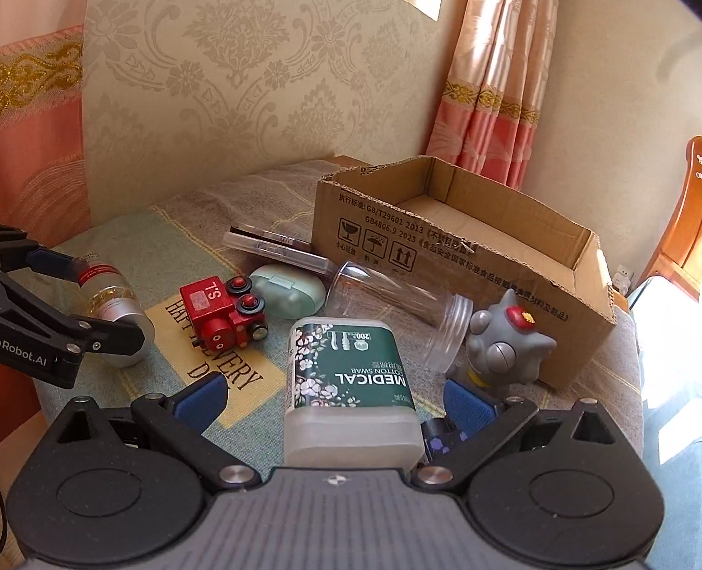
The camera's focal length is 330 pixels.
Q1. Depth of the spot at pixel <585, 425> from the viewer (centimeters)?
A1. Roughly 7.2 cm.

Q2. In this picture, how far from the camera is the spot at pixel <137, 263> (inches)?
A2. Roughly 10.3 in from the viewpoint.

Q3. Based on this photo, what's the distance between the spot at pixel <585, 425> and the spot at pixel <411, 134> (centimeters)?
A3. Somewhere around 89.4 cm.

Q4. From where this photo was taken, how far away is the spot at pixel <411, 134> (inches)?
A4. 33.1 in.

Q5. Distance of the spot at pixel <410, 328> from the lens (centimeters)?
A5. Estimated at 26.1 cm.

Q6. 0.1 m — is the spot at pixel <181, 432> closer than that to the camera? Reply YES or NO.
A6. YES

